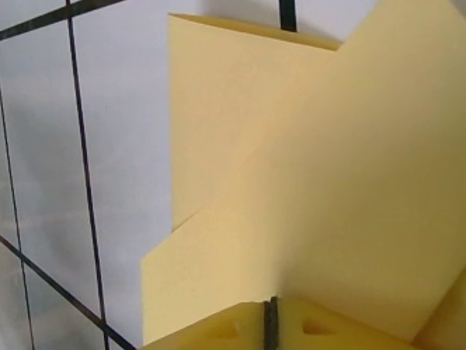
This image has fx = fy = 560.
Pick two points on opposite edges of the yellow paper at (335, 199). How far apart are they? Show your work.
True size ≈ 3.5 cm
Opposite edges: (265, 138), (443, 293)
Apparent size = √((443 - 265)² + (293 - 138)²) = 236 px
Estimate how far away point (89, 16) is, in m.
0.155
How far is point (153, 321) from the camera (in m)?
0.135
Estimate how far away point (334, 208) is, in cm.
8.1
